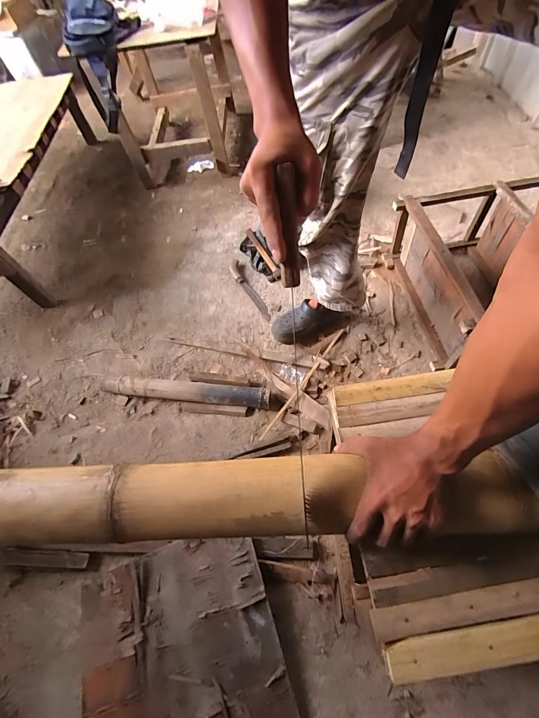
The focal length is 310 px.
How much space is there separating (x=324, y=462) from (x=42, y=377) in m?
1.163

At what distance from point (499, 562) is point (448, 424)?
0.278 m

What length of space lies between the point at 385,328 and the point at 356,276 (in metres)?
0.308

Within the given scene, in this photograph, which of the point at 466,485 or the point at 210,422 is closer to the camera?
the point at 466,485

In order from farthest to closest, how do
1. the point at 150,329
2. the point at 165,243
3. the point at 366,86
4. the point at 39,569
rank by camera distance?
the point at 165,243
the point at 150,329
the point at 39,569
the point at 366,86

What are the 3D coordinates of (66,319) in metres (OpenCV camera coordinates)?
(-0.796, -0.156, 1.299)

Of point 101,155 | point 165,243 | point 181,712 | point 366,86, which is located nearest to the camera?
point 366,86

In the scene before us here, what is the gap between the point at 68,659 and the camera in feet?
2.333

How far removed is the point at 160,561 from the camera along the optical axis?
2.496 ft

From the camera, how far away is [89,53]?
4.130 feet

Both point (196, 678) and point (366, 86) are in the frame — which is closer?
point (366, 86)

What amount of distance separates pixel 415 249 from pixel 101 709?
1447 millimetres

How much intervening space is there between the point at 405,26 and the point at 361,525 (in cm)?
57.3

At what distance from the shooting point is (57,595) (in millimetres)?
779

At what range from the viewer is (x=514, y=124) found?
1.545 m

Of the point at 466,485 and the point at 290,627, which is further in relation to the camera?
the point at 290,627

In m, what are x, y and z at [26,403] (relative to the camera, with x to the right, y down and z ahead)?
(-0.809, 0.151, 1.108)

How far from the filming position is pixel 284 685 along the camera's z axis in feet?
2.050

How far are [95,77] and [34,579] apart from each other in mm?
1775

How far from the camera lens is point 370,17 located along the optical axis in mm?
364

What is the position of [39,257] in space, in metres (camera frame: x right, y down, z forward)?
(-1.050, -0.468, 1.517)

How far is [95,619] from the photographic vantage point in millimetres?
730

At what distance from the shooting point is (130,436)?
965mm
